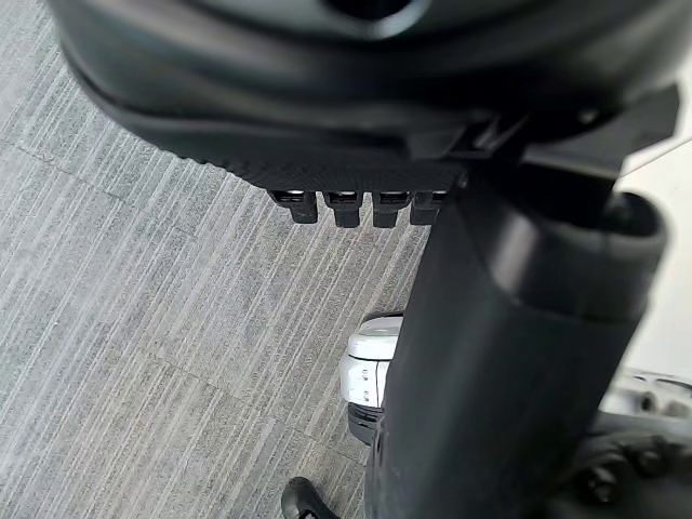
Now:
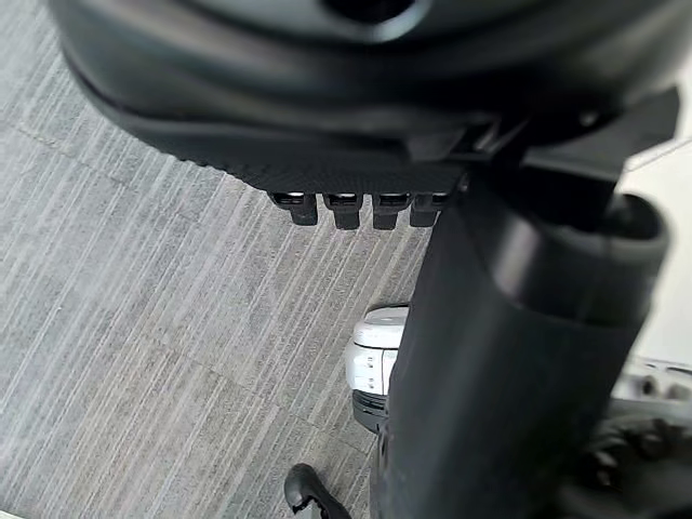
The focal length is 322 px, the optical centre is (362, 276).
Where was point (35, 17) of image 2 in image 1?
[37, 36]
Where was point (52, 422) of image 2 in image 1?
[47, 438]
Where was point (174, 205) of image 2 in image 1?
[170, 219]
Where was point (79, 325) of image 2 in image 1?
[75, 340]
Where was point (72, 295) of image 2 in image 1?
[69, 310]
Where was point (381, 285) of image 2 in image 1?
[376, 294]
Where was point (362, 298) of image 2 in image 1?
[358, 308]
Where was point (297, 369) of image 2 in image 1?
[294, 380]
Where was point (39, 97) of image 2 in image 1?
[38, 116]
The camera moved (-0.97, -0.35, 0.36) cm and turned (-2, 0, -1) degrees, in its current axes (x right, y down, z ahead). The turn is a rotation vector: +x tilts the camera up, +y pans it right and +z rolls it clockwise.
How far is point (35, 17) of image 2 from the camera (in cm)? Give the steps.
Match in image 1: (37, 36)
Lens distortion: too large to triangulate
Depth ≈ 62.7 cm
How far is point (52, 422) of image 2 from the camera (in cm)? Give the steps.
Match in image 1: (47, 438)
Lens distortion: small
Corrected for the turn = (47, 438) rotated by (2, 0, 1) degrees = (50, 419)
Parallax in y = 419 − 422 = -3 px, too small to triangulate
Depth ≈ 60.6 cm
